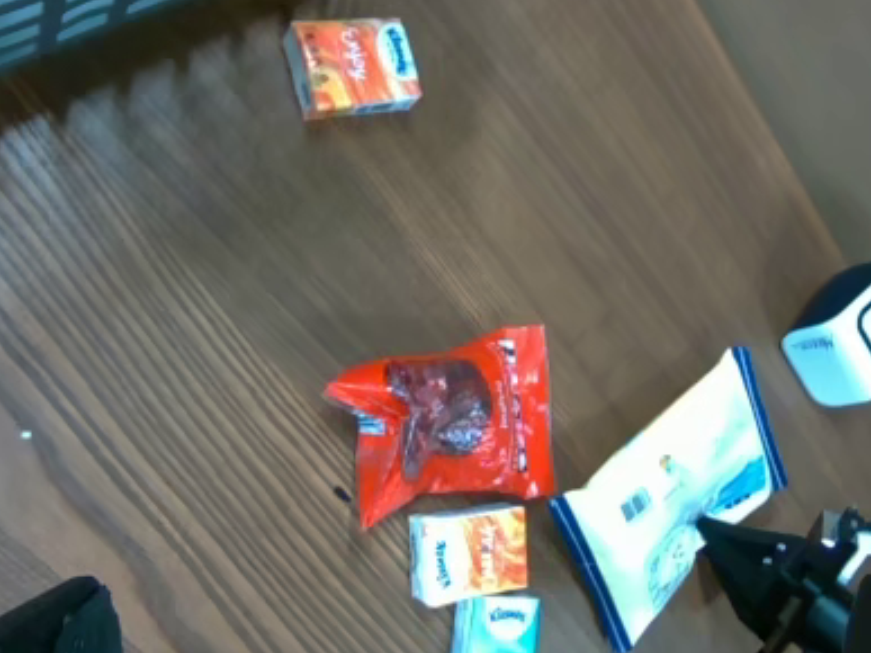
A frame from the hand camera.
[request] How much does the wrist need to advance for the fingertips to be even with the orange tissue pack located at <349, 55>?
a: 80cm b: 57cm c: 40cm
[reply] c
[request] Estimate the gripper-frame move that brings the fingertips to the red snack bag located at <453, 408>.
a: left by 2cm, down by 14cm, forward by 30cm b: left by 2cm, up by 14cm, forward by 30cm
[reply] a
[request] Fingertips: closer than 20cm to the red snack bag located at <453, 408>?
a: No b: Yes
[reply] a
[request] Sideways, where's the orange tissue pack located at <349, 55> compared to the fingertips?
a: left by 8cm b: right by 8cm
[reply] a
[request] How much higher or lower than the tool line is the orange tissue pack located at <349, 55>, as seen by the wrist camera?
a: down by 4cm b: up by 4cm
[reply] b
